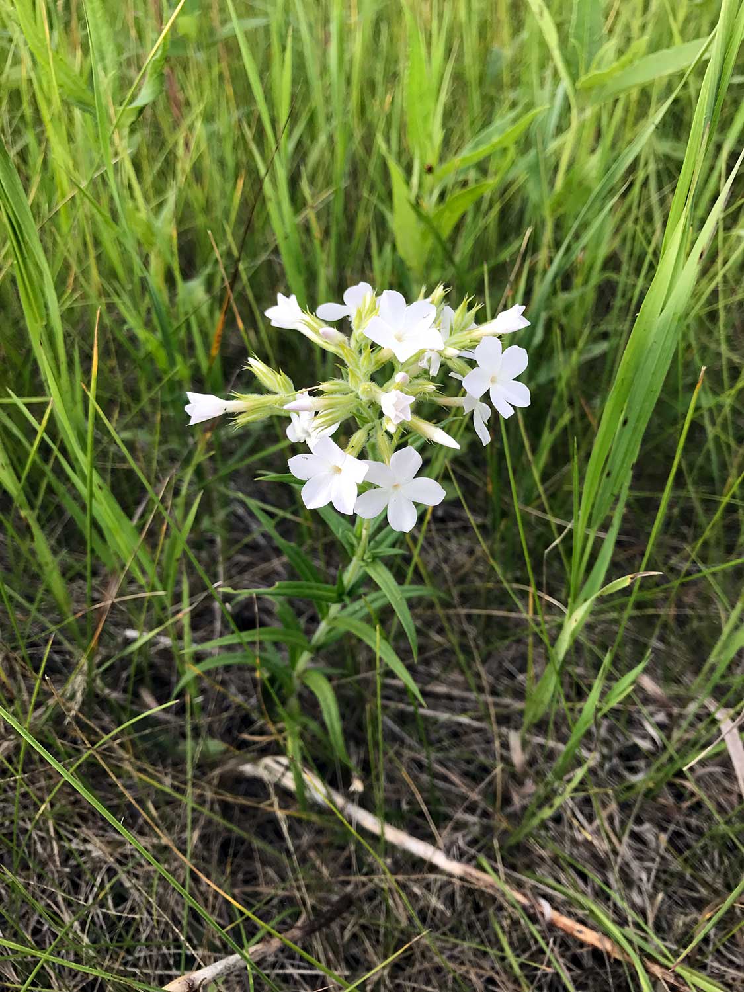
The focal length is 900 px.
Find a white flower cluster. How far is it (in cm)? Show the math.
Pixel: (382, 393)
Edges: (192, 422), (528, 325)
Size in the image = sqrt((528 - 192)^2 + (422 - 325)^2) = 350 px
Actual size: about 8.6 cm
Distance from the camera = focal length * actual size / size in the image = 900 * 8.6 / 350 = 22.1 cm
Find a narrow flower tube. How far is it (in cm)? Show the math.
Pixel: (210, 407)
Edges: (184, 408), (248, 405)
Size in the image = sqrt((248 - 184)^2 + (408 - 405)^2) = 64 px
Actual size: about 1.6 cm
Distance from the camera = focal length * actual size / size in the image = 900 * 1.6 / 64 = 22.5 cm
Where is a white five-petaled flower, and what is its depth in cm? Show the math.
Pixel: (398, 490)
Edges: (360, 516), (432, 479)
Size in the image = sqrt((432 - 360)^2 + (516 - 479)^2) = 81 px
Actual size: about 1.9 cm
Distance from the camera = focal length * actual size / size in the image = 900 * 1.9 / 81 = 21.1 cm
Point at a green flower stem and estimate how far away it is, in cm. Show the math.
Pixel: (334, 607)
Edges: (295, 684), (370, 520)
Size in the image = sqrt((370 - 295)^2 + (684 - 520)^2) = 180 px
Actual size: about 5.3 cm
Distance from the camera = focal length * actual size / size in the image = 900 * 5.3 / 180 = 26.5 cm
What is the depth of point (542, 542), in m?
0.311
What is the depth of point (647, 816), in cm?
28.0
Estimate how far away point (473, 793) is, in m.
0.279
